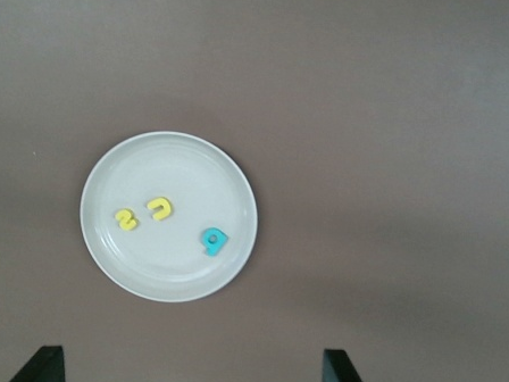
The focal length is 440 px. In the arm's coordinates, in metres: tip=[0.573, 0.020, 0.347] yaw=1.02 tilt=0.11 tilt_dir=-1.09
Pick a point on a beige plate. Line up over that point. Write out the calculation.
Beige plate: pixel (167, 272)
Spot straight below the gripper: (230, 188)
Error right in the picture ≈ -0.078 m
Error up in the picture ≈ -0.103 m
Picture right, in the arm's axes = (cos(yaw), sin(yaw)) = (cos(1.02), sin(1.02)) = (0.523, 0.852)
Picture up, in the arm's axes = (-sin(yaw), cos(yaw)) = (-0.852, 0.523)
Move = error right × picture right + error up × picture up = -0.078 × (0.523, 0.852) + (-0.103) × (-0.852, 0.523) = (0.047, -0.120) m
Goal = tip + move = (0.573, 0.020) + (0.047, -0.120) = (0.620, -0.100) m
Distance to move = √(0.047² + (-0.120)²) = 0.129 m
Lined up to begin with (within 0.02 m)? 0.129 ≥ 0.02, so no
